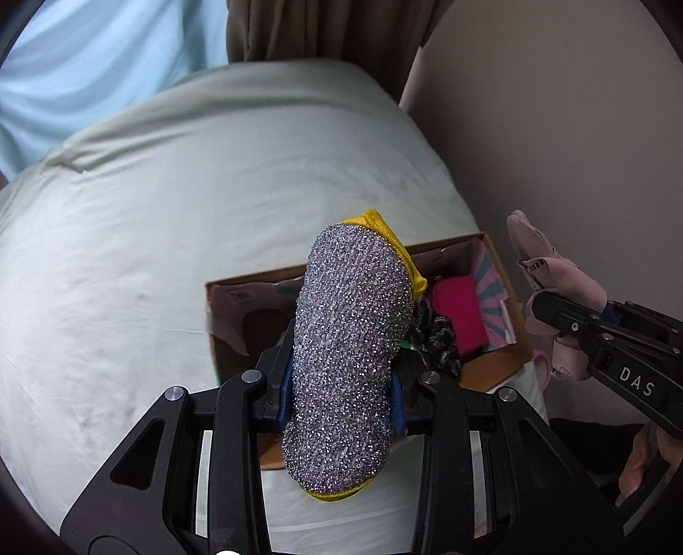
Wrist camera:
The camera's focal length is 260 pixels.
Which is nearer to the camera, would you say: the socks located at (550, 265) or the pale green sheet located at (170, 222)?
the socks
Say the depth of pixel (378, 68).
58.7 centimeters
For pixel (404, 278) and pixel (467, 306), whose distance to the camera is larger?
pixel (467, 306)
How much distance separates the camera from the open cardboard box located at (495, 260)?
25.4 centimeters
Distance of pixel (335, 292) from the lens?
9.3 centimeters
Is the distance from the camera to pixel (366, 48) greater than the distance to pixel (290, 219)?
yes
